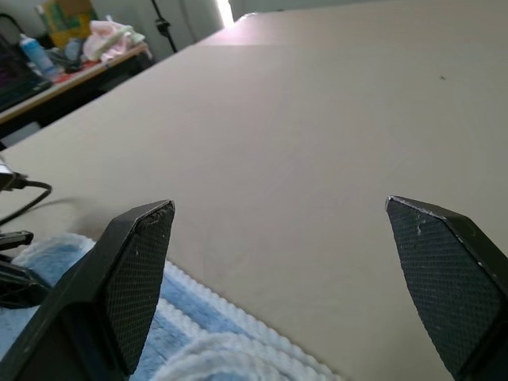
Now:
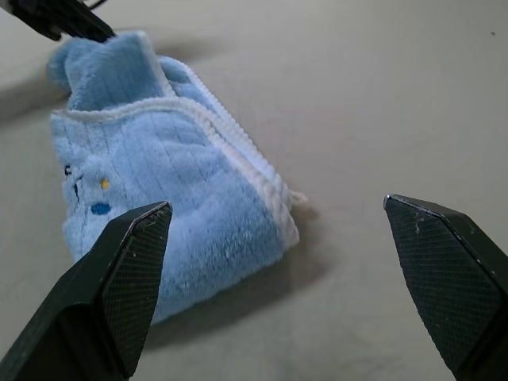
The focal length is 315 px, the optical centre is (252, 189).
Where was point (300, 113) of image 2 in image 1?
[281, 226]
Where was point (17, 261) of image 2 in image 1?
out of view
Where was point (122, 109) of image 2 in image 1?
hidden
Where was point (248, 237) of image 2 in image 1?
out of view
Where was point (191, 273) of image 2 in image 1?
out of view
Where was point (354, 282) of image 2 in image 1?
out of view
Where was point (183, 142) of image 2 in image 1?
hidden
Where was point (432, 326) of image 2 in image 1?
on the gripper
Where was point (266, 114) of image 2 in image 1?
[241, 239]
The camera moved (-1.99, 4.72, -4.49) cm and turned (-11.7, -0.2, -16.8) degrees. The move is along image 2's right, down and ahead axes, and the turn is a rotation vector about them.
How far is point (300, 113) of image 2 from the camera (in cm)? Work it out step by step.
In image 1: (281, 226)
Lens distortion: small
Without the rotation = (281, 226) rotated by (11.7, 0.2, 16.8) degrees = (279, 169)
Disparity in y = 169 - 113 = 56 px
Pixels from centre = 169 - 189 = -20 px
Depth = (focal length × move down - pixels from centre × move ahead) / disparity = (315 × 4.72 - (-20) × (-4.49)) / 56 = (1486.8 - 89.8) / 56 = 1397 / 56 = 24.9 cm
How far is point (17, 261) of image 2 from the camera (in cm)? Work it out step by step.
In image 1: out of view, so can't triangulate
Depth by eye ≈ 18.5 cm
